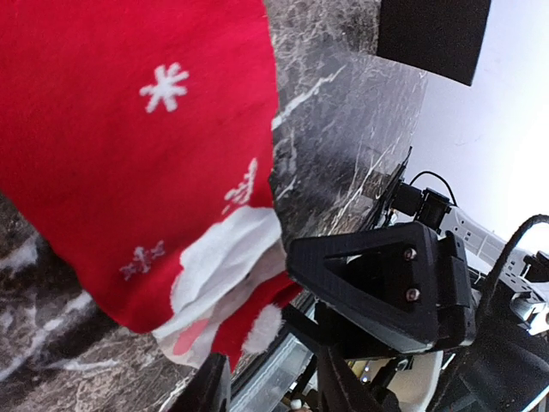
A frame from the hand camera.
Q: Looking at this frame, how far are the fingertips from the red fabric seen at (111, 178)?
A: The gap is 7.6 cm.
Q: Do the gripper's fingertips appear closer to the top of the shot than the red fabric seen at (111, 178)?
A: No.
